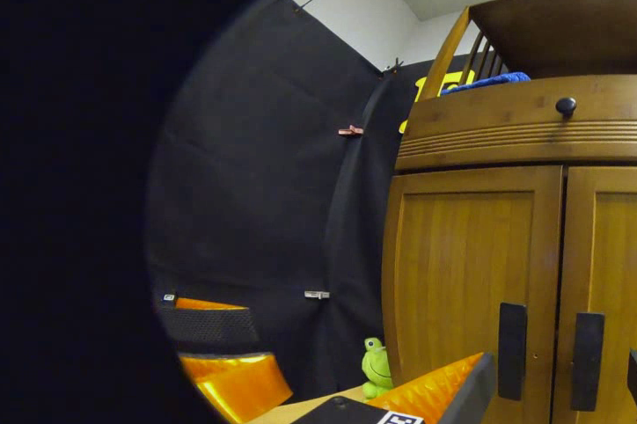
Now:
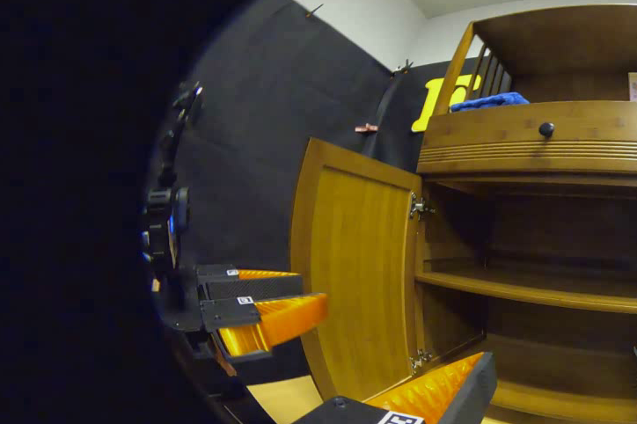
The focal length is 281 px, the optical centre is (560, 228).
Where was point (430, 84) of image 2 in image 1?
[421, 82]
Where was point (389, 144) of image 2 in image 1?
[374, 148]
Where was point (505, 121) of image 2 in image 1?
[509, 101]
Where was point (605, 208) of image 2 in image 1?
hidden
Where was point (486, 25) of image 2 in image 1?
[483, 10]
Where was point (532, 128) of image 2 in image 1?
[546, 107]
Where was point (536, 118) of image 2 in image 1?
[550, 95]
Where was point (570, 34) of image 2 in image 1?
[578, 19]
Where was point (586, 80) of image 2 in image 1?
[594, 72]
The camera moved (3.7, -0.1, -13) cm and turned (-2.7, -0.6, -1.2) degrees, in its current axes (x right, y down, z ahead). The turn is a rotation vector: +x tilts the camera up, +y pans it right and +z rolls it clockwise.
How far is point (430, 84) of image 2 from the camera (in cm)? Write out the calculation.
In image 1: (421, 82)
Lens distortion: too large to triangulate
Estimated depth ≈ 98.7 cm
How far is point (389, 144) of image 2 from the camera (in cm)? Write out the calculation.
In image 1: (374, 148)
Lens distortion: too large to triangulate
Estimated depth ≈ 95.4 cm
